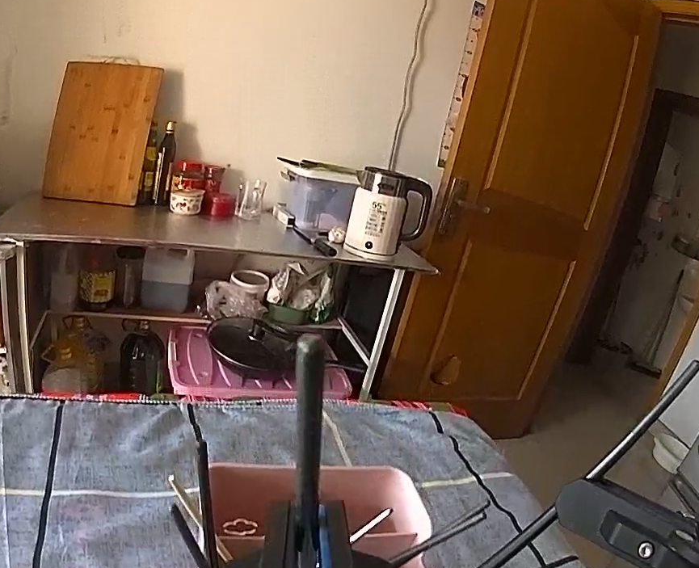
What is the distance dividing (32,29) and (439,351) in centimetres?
174.2

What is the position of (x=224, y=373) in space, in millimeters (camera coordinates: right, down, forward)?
(-362, 254, 1387)

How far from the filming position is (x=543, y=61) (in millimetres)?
1408

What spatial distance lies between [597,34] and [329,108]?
3.262 feet

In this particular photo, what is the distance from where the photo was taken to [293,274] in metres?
1.622

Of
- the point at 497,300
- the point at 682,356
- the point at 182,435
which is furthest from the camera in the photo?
the point at 682,356

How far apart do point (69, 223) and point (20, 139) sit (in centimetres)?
47.0

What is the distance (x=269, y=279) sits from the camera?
5.627 feet

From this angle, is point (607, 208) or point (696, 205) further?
point (696, 205)

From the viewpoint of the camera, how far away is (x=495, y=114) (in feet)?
4.703

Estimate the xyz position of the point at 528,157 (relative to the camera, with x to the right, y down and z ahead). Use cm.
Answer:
(58.3, -43.4, 152.4)

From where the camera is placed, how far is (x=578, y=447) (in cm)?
214.9

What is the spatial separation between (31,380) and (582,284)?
1.940 meters

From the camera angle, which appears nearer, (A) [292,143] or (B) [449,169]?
(B) [449,169]

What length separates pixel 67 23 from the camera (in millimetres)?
1217

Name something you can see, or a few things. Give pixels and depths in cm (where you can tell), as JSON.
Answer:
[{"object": "white kettle", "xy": [384, 214], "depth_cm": 132.0}, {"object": "wooden cutting board", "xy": [101, 132], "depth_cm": 133.1}, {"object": "wooden door", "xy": [542, 160], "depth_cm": 154.6}, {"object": "single black chopstick", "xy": [306, 419]}]

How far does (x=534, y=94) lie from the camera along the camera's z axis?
1443 mm

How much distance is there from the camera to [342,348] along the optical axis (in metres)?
1.676
